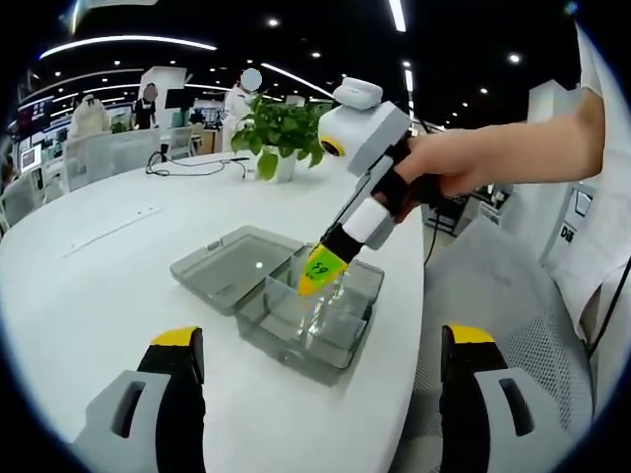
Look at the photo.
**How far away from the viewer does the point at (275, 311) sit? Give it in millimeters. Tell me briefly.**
Along the camera's viewing axis, the point at (275, 311) is 237 mm out.

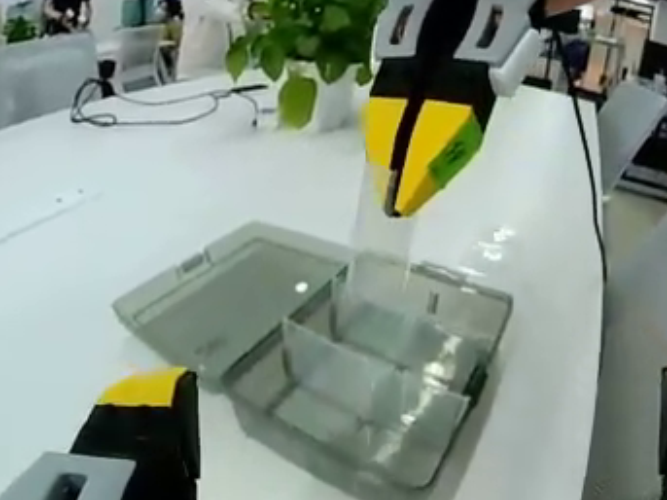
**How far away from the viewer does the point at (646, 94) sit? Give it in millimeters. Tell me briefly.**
Along the camera's viewing axis, the point at (646, 94) is 902 mm out.

